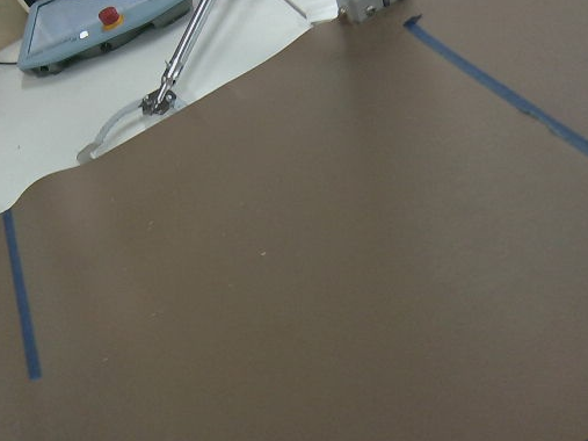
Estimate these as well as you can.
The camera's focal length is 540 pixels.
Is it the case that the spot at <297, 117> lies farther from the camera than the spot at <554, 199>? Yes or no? yes
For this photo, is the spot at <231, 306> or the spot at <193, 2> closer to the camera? spot at <231, 306>
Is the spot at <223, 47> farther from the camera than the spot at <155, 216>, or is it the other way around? spot at <223, 47>
